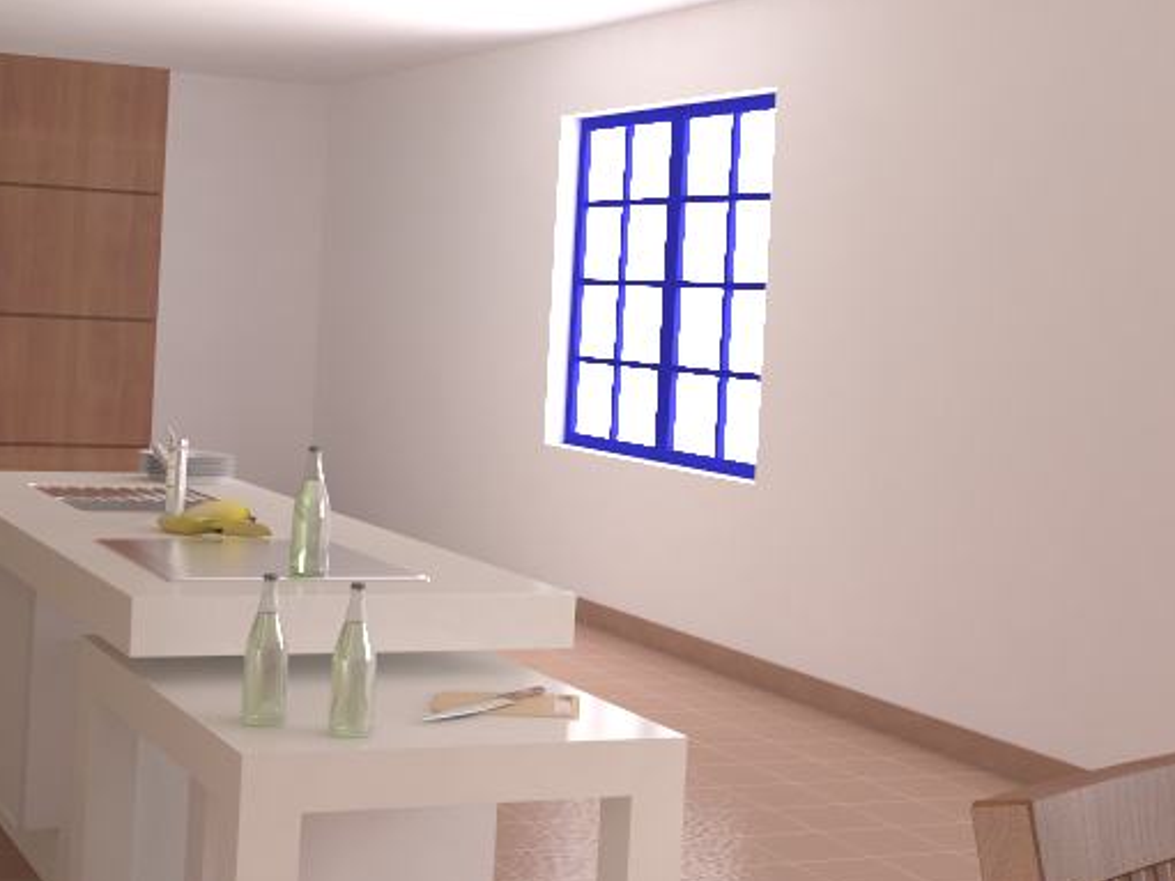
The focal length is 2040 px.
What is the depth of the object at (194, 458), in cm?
543.5
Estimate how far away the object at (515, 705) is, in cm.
339.9
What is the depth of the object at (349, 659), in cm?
311.5
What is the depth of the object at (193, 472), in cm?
543.6
